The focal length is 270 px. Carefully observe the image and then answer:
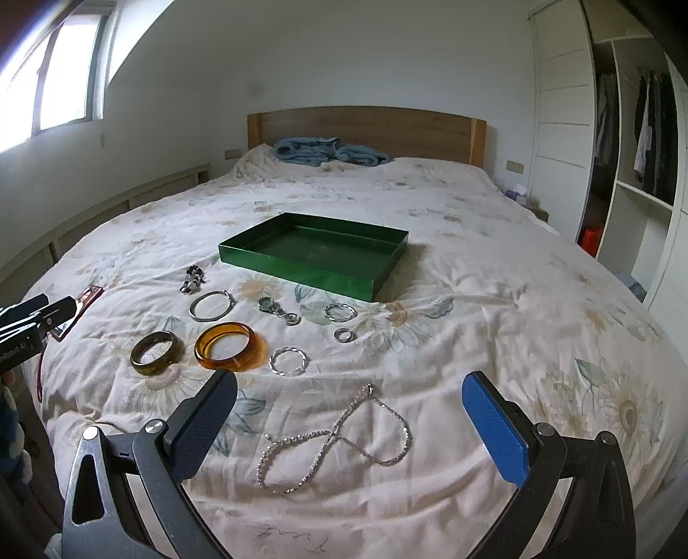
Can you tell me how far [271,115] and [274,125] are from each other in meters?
0.094

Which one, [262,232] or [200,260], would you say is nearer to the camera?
[200,260]

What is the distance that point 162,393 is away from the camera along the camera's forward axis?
206mm

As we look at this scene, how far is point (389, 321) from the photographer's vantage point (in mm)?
318

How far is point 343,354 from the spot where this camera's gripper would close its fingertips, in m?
0.149

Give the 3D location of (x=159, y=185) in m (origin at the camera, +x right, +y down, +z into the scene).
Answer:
(-1.359, -0.768, 1.415)

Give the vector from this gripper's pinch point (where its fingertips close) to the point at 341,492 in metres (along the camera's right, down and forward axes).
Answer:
(-0.008, 0.115, 0.032)

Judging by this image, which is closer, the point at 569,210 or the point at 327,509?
the point at 327,509

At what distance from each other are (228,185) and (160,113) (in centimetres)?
101.3

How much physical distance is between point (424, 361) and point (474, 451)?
0.111 metres

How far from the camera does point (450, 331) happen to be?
300mm

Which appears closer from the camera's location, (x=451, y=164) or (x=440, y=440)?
(x=440, y=440)

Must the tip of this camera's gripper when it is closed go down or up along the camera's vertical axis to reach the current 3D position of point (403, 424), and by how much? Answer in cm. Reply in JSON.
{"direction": "down", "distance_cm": 7.7}

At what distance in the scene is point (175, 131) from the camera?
4.599 ft

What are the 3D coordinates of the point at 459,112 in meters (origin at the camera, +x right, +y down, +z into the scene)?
(0.818, -1.358, 1.525)

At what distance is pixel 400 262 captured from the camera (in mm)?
453

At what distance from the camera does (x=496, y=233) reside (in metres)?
0.620

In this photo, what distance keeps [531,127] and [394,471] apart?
2420mm

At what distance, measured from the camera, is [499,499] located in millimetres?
136

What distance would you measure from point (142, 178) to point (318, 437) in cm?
192.0

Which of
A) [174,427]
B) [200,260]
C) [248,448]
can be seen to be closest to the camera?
[174,427]

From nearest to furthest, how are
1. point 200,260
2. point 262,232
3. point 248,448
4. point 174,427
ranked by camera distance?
point 174,427
point 248,448
point 200,260
point 262,232

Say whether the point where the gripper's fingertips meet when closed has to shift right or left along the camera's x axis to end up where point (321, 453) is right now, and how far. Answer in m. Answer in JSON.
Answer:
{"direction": "left", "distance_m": 0.024}

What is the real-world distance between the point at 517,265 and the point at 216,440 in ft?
1.858

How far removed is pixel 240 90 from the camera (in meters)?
1.578

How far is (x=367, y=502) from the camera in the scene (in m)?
0.154

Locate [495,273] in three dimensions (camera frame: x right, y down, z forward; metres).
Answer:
(0.260, -0.035, 0.427)
